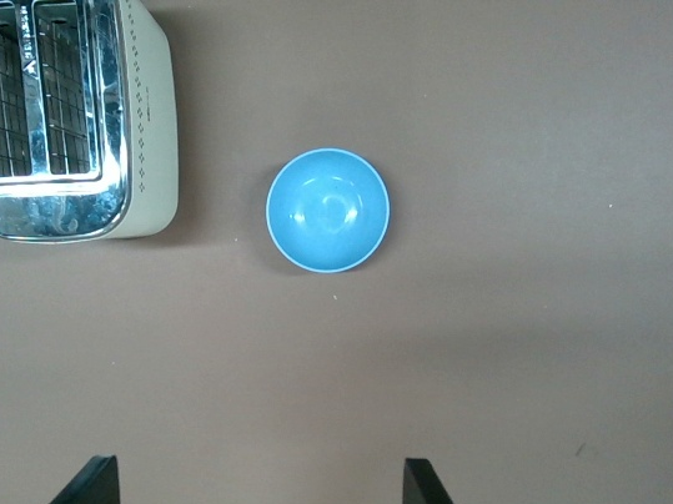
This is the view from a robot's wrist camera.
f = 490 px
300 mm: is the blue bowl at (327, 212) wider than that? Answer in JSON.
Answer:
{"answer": false}
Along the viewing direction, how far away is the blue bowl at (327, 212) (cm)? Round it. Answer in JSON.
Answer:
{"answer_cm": 57}
